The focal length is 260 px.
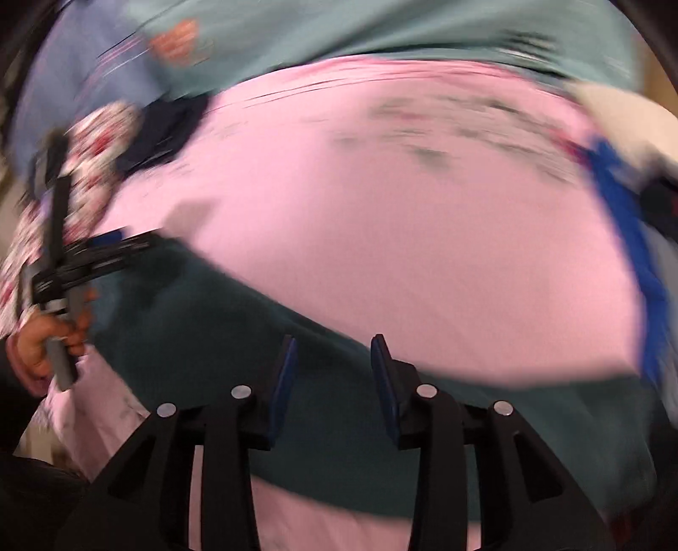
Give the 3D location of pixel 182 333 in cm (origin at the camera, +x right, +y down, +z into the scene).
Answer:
(-14.6, 5.4, 21.1)

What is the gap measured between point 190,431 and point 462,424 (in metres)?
0.09

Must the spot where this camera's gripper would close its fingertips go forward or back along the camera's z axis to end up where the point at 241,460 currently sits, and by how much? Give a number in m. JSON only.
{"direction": "back", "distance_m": 0.079}

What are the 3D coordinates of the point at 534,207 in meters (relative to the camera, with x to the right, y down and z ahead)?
(0.207, -0.072, 0.208)

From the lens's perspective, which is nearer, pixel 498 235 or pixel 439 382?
pixel 439 382

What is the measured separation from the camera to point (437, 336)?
0.18 m

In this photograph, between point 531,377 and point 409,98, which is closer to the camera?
point 531,377

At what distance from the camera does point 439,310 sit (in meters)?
0.19

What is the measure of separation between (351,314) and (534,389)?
16.0 cm

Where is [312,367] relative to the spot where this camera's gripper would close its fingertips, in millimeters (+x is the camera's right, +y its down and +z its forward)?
(-18, 29, 51)

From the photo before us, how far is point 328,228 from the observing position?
0.800ft

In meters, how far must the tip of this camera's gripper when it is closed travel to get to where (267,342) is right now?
0.09

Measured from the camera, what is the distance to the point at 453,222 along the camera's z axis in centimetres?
21.9

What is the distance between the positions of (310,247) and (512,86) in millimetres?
463

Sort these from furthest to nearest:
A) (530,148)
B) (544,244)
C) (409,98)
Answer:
(409,98) → (530,148) → (544,244)

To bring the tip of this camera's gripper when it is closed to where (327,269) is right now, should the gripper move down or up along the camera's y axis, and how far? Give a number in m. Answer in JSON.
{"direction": "up", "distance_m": 0.042}

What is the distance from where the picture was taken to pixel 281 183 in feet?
0.94

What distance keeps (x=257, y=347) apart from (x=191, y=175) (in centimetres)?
31.7

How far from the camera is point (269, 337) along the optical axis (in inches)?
7.63

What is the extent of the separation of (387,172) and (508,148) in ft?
0.56

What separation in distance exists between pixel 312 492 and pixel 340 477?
0.03 m

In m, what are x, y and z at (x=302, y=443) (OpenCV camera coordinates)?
(-0.024, 0.120, 0.158)

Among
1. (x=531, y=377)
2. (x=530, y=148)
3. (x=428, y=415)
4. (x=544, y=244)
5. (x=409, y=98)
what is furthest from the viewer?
(x=409, y=98)

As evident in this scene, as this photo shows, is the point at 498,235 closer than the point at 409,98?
Yes

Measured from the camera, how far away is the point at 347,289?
21.3cm

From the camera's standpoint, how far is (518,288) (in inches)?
7.10

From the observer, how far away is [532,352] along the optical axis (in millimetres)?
156
